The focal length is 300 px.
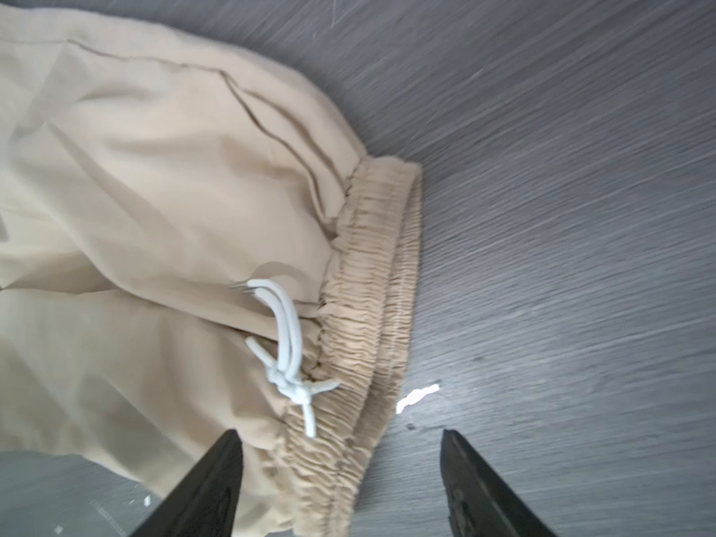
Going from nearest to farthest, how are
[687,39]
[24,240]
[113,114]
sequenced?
1. [687,39]
2. [113,114]
3. [24,240]

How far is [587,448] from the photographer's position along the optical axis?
0.565ft

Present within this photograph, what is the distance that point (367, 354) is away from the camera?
171 millimetres

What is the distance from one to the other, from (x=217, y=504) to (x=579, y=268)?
18.3cm

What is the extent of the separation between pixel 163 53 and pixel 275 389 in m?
0.221

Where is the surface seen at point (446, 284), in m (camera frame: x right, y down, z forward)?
(0.052, 0.009, 0.184)

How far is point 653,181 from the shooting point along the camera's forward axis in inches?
5.94

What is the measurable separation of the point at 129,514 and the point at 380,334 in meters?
0.360

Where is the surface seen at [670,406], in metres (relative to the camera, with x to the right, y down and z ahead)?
(0.156, 0.065, 0.159)

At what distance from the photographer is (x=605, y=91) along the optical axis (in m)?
0.152

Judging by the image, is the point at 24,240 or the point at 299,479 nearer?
the point at 299,479

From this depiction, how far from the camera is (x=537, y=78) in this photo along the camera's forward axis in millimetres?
159

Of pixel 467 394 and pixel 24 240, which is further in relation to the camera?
pixel 24 240

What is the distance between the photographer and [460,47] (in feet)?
0.548

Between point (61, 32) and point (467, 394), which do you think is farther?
point (61, 32)

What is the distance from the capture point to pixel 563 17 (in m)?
0.153

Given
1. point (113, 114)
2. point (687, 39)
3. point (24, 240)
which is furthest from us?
point (24, 240)

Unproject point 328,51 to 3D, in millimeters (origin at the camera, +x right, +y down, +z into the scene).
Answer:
(-19, -125, 188)

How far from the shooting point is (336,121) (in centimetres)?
17.7

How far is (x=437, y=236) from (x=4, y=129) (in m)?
0.370

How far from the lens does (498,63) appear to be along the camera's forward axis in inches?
6.42

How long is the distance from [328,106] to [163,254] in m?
0.140

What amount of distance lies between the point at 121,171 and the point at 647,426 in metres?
0.342
